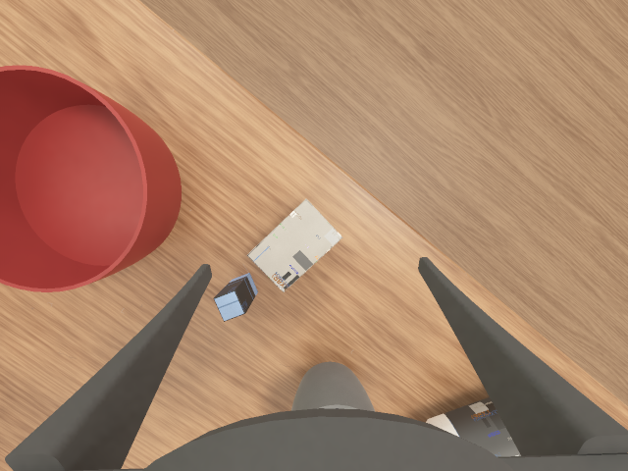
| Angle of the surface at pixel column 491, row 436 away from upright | 33 deg |
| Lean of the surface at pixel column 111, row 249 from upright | 90 deg |
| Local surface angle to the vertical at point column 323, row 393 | 2 deg |
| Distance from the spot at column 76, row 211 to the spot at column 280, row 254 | 18.1cm |
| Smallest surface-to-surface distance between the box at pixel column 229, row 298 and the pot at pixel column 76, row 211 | 6.4cm |
